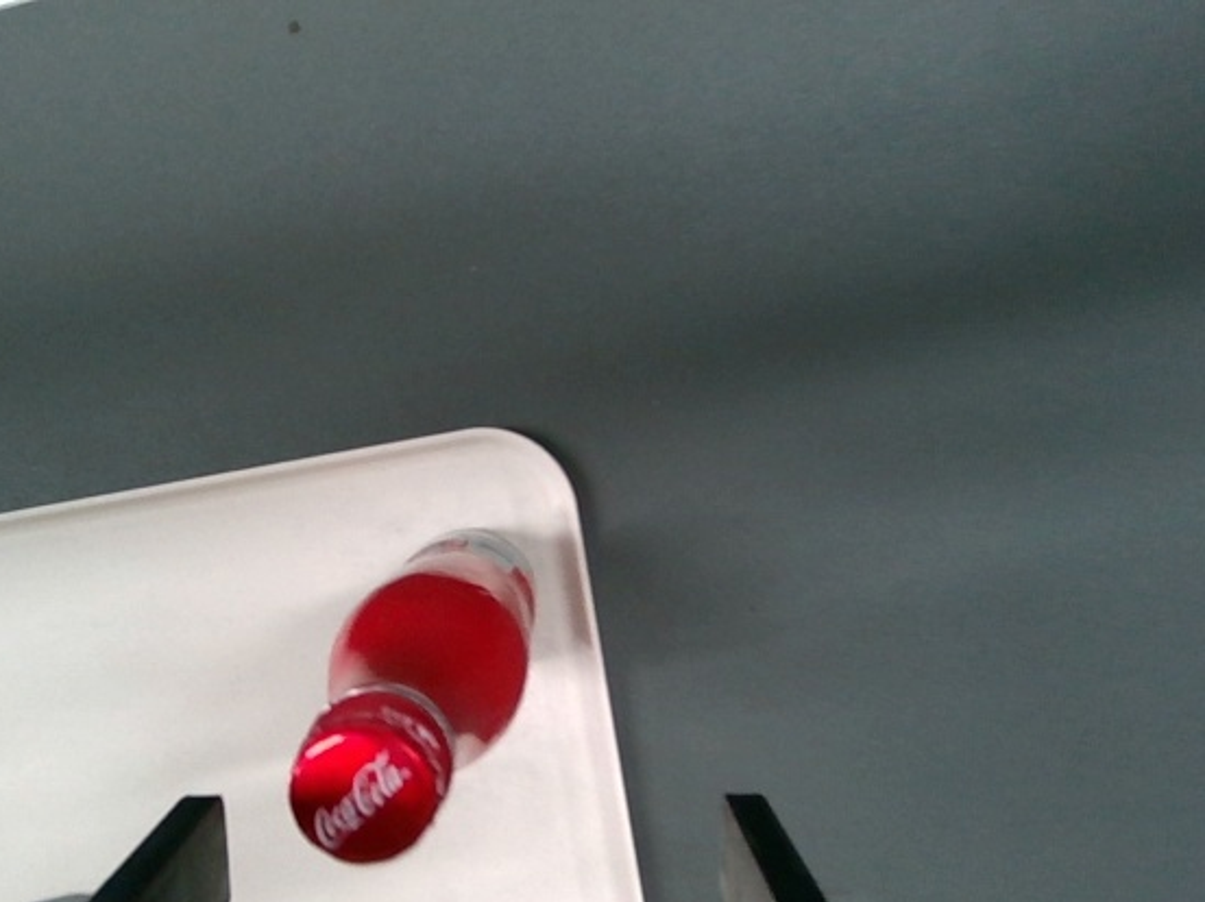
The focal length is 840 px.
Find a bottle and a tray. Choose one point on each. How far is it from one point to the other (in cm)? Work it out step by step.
Bottle: pixel (428, 665), depth ≈ 19.2 cm
Tray: pixel (35, 676), depth ≈ 32.9 cm
Gap across the image ≈ 17.2 cm
Depth gap = 32.9 - 19.2 = 13.7 cm
Distance = sqrt(gap across the image^2 + depth gap^2) = sqrt(17.2^2 + 13.7^2) = 22.0 cm
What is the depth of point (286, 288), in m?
0.314
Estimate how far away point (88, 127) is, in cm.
30.9
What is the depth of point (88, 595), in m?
0.326
